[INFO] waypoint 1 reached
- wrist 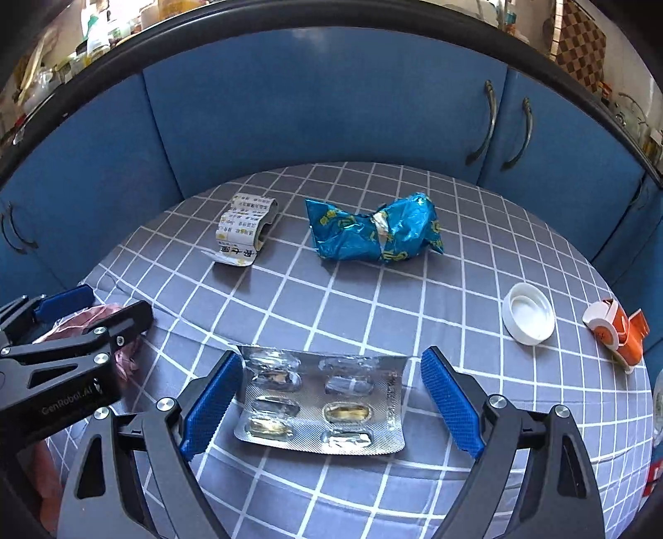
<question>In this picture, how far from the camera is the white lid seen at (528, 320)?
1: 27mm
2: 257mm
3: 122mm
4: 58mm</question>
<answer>3: 122mm</answer>
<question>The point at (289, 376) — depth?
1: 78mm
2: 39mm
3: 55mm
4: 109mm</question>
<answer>4: 109mm</answer>
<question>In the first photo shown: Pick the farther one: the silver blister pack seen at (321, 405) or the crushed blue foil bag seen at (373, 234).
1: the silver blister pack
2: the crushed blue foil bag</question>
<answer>2: the crushed blue foil bag</answer>
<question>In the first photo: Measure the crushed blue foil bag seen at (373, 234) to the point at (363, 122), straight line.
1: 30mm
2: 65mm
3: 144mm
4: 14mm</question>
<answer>3: 144mm</answer>
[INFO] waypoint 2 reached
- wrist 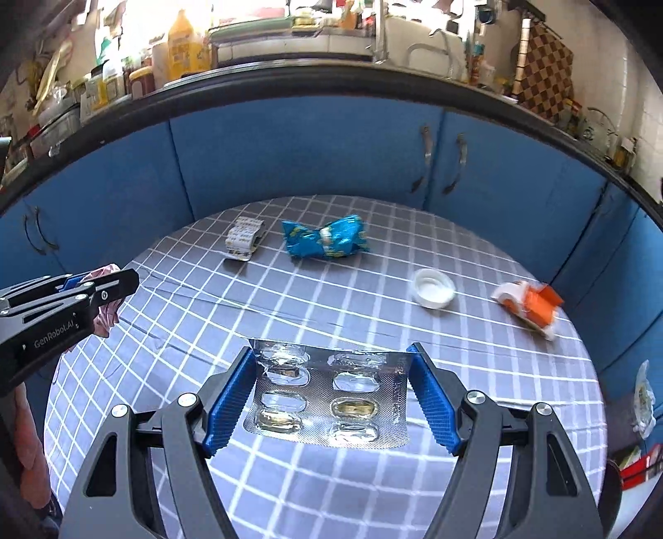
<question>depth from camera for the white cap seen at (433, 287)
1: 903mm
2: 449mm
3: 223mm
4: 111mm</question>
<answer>3: 223mm</answer>
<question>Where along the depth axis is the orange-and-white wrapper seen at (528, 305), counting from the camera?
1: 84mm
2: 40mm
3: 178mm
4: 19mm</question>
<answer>3: 178mm</answer>
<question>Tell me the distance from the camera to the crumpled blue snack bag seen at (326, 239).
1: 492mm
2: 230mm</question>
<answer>2: 230mm</answer>
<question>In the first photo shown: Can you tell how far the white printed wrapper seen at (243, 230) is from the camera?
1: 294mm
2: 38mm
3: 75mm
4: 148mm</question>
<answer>4: 148mm</answer>
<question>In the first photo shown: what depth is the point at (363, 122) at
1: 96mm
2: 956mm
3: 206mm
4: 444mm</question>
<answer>3: 206mm</answer>
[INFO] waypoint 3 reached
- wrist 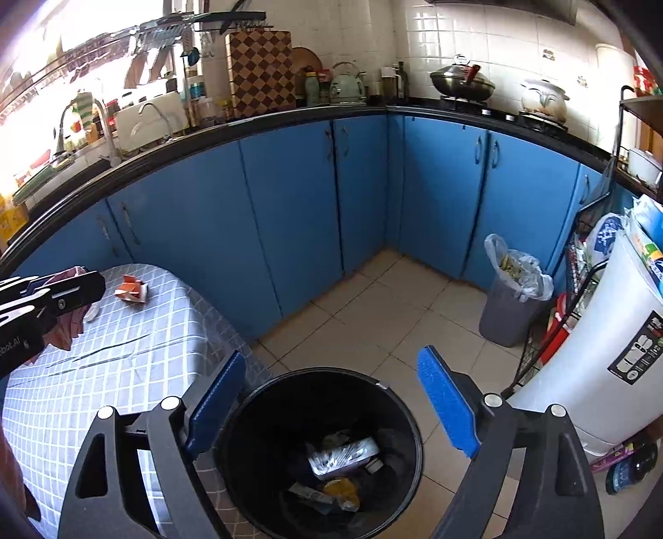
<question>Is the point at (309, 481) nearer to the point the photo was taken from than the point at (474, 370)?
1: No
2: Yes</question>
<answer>2: Yes</answer>
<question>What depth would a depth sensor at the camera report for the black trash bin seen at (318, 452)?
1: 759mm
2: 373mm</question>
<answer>2: 373mm</answer>
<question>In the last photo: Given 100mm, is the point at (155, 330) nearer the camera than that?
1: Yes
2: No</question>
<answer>2: No</answer>
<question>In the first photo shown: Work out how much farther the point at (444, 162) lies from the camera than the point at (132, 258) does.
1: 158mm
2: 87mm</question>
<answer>2: 87mm</answer>
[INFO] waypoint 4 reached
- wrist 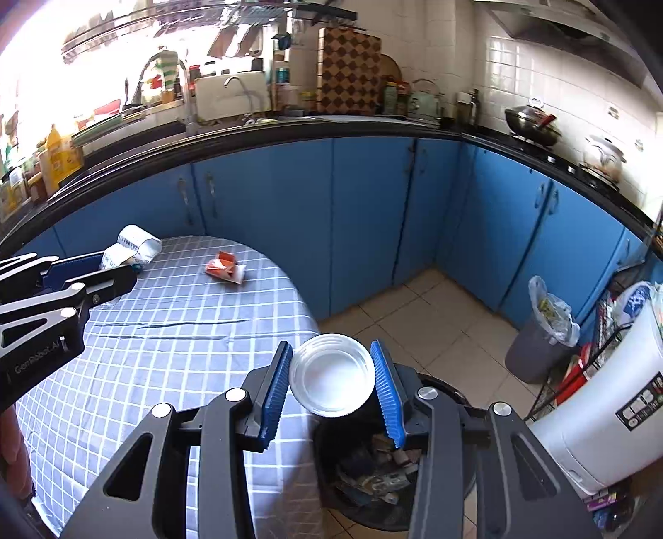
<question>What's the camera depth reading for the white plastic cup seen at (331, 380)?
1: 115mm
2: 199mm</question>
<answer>1: 115mm</answer>
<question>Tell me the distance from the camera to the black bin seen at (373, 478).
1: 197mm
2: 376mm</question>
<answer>2: 376mm</answer>
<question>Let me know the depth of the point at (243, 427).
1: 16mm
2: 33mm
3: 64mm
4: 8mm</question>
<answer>3: 64mm</answer>
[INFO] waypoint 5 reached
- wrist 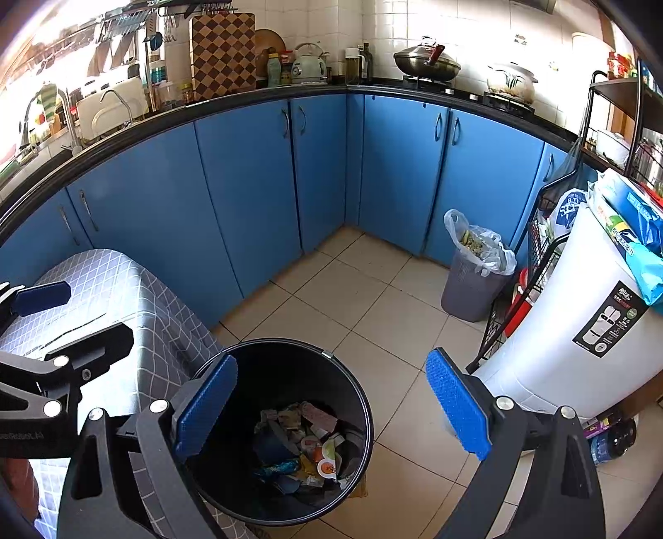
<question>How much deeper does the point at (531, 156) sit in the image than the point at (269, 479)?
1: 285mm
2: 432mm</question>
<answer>1: 285mm</answer>
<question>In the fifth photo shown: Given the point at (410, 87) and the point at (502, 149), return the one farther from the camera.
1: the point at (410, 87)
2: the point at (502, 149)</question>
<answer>1: the point at (410, 87)</answer>
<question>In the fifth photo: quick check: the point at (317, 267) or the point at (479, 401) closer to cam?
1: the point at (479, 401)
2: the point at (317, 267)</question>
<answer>1: the point at (479, 401)</answer>
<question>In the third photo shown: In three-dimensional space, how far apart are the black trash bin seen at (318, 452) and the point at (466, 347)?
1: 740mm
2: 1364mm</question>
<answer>1: 740mm</answer>
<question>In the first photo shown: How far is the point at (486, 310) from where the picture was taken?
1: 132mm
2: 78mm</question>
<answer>1: 132mm</answer>
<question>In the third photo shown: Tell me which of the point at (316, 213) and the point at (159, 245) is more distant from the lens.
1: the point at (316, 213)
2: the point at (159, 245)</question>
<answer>1: the point at (316, 213)</answer>
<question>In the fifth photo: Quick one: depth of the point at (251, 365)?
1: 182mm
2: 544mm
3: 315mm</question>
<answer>3: 315mm</answer>
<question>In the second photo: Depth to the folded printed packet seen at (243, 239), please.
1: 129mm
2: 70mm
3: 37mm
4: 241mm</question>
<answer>4: 241mm</answer>
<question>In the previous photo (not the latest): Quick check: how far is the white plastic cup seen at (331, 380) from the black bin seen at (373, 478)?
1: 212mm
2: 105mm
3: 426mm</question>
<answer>3: 426mm</answer>
